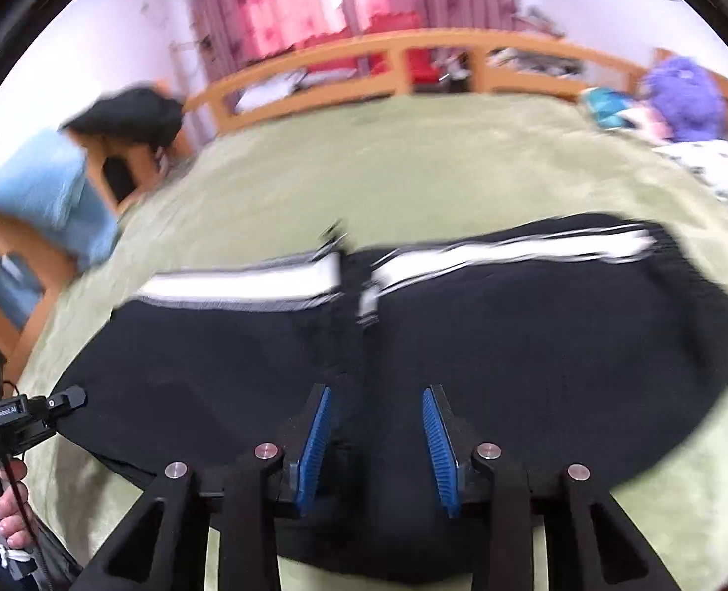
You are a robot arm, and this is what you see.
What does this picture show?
A black piece of fabric with white stripes is spread out in front of a gripper with blue pads, while another gripper touches its left edge.

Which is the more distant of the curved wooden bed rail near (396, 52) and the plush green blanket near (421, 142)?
the curved wooden bed rail

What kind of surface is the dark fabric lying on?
A soft, pale green covering

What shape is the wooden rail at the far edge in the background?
Curved, like an arch

